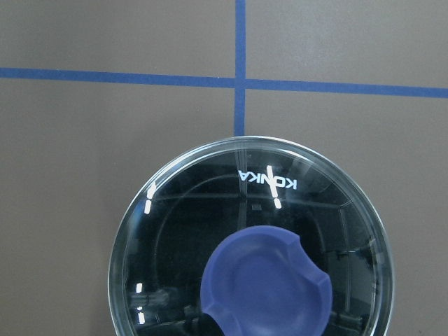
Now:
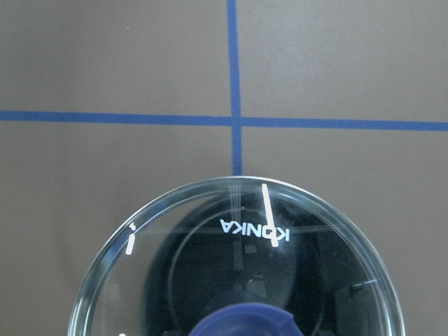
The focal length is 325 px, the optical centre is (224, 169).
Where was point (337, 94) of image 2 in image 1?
[352, 57]
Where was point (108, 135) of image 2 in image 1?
[106, 93]
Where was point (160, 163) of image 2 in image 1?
[158, 124]
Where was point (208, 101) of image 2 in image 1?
[212, 60]
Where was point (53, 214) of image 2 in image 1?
[46, 172]
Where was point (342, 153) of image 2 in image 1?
[355, 121]
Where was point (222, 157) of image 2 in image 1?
[223, 120]
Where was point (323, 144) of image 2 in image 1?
[334, 110]
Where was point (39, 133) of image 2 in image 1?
[36, 89]
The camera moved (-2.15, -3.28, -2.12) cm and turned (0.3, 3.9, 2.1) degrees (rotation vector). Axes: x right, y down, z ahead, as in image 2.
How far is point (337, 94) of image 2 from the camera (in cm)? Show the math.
Same point in image 1: (352, 57)
Lens distortion: small
Without the rotation = (352, 57) rotated by (-0.3, -3.9, -2.1) degrees = (323, 57)
Parallax in y = 57 - 94 = -37 px
Pixels from centre = 57 - 169 = -112 px
Depth = (focal length × move down - pixels from centre × move ahead) / parallax = (325 × (-3.28) - (-112) × (-2.12)) / (-37) = (-1066 - 237.44) / (-37) = -1303.44 / (-37) = 35.2 cm
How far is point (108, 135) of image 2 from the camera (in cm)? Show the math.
Same point in image 1: (106, 93)
Lens distortion: small
Without the rotation = (106, 93) rotated by (-0.3, -3.9, -2.1) degrees = (78, 98)
Parallax in y = 98 - 135 = -37 px
Pixels from centre = 98 - 169 = -71 px
Depth = (focal length × move down - pixels from centre × move ahead) / parallax = (325 × (-3.28) - (-71) × (-2.12)) / (-37) = (-1066 - 150.52) / (-37) = -1216.52 / (-37) = 32.9 cm
